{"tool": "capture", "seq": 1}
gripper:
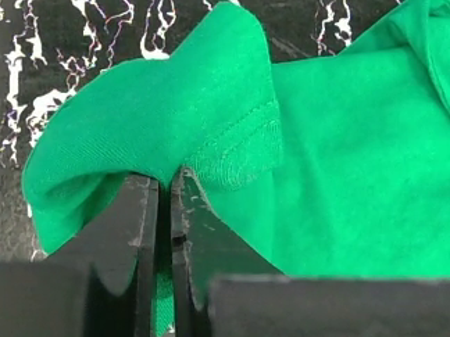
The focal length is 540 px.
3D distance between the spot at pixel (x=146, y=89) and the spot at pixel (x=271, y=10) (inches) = 9.0
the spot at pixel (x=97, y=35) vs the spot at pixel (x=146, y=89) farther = spot at pixel (x=97, y=35)
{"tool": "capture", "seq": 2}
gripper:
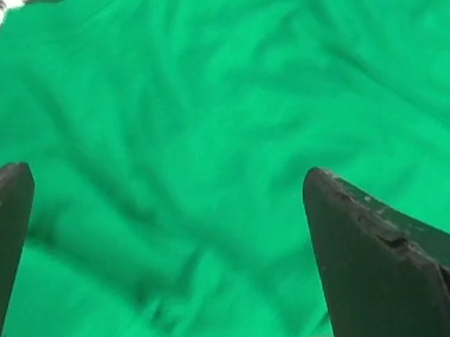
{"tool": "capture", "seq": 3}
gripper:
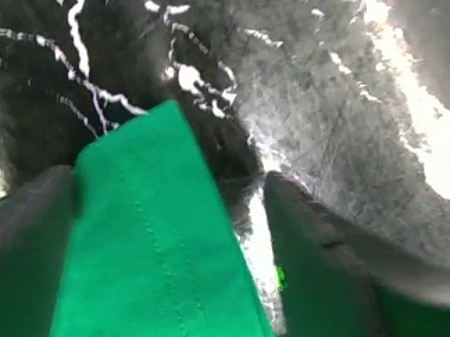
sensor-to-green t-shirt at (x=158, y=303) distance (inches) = 6.1
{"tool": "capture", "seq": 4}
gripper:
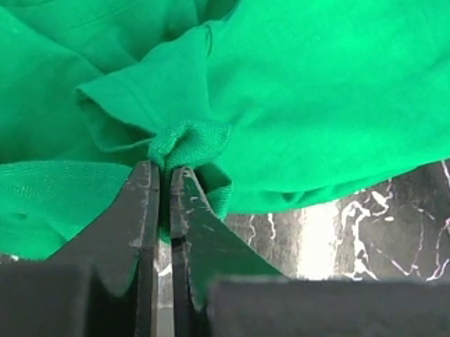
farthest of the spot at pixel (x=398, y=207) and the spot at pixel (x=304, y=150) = spot at pixel (x=398, y=207)
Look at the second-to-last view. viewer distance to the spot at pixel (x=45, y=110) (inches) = 5.7
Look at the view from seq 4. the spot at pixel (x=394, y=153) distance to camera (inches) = 14.2
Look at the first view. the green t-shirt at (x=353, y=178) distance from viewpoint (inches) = 13.1
